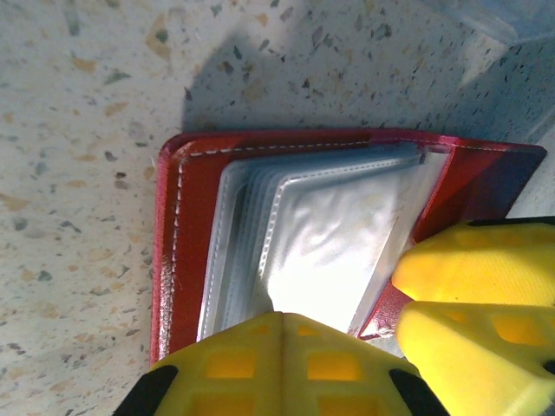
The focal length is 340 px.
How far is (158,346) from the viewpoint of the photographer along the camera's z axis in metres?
0.085

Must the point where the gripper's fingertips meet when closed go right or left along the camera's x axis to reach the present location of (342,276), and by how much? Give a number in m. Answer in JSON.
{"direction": "right", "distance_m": 0.020}

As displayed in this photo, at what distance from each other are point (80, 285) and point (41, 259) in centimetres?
1.0

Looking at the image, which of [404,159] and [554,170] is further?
[554,170]

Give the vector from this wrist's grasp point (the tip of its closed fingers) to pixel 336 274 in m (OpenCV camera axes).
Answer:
(0.018, -0.013, 0.014)

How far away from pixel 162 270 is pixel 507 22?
0.130 m

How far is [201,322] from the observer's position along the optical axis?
8.7 cm

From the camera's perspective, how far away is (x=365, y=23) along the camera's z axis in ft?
0.246

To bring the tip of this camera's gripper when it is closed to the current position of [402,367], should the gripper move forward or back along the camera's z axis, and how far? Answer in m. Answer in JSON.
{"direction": "back", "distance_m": 0.031}

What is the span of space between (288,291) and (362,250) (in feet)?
0.099

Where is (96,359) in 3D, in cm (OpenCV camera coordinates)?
(-4.4, 3.7, 8.1)

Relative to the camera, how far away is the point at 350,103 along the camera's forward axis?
8.6 cm

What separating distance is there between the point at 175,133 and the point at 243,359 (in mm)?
47

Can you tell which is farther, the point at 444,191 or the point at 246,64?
the point at 444,191

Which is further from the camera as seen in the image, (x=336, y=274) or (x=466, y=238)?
(x=466, y=238)

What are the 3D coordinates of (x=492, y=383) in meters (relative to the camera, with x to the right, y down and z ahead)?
(0.053, 0.043, 0.082)

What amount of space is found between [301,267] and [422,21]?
7.1 centimetres

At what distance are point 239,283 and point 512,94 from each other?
140 millimetres

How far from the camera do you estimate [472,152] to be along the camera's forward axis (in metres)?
0.125

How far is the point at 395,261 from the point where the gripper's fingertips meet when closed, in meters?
0.059

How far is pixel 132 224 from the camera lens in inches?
2.65

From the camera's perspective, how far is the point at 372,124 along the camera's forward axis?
0.314 feet

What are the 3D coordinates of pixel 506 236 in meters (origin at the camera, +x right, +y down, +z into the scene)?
(0.085, 0.011, 0.125)

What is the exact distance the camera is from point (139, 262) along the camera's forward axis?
73mm

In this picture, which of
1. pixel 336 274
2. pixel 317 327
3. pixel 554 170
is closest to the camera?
pixel 317 327

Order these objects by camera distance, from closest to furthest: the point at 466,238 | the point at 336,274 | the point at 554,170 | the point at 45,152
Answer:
the point at 45,152 → the point at 336,274 → the point at 466,238 → the point at 554,170

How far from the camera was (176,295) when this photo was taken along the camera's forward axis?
7.8 cm
